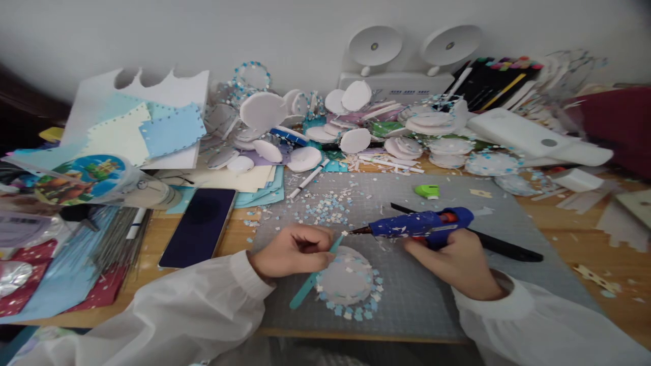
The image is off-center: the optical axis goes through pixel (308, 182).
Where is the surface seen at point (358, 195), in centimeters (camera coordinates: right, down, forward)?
(9.1, 3.1, 29.6)

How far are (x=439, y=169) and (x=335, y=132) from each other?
241 millimetres

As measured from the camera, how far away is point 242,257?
0.650ft

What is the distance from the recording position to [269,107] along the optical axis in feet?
0.848

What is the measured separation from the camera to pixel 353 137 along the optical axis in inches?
12.23

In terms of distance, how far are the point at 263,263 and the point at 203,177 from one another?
24.3 cm

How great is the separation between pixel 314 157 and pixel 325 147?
1.76 inches

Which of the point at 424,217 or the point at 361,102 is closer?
the point at 424,217

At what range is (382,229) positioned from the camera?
0.170m

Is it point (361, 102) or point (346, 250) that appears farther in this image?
point (361, 102)

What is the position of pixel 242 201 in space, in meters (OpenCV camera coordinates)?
(-0.119, 0.045, 0.290)

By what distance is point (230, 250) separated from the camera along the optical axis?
0.819 ft

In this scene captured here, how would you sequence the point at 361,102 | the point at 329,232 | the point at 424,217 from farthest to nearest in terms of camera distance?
the point at 361,102 > the point at 329,232 > the point at 424,217

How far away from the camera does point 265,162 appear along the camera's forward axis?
332mm

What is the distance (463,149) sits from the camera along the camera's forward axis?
280mm

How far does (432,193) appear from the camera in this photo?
27.3cm

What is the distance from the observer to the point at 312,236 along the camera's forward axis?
191 millimetres

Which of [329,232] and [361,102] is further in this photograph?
[361,102]

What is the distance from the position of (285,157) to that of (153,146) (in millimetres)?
225

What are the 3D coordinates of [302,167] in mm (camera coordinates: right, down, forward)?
(-13, -39, 313)

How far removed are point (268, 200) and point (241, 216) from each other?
0.192ft

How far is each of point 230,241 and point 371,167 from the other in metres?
0.318

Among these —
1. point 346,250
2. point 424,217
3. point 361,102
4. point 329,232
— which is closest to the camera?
point 424,217
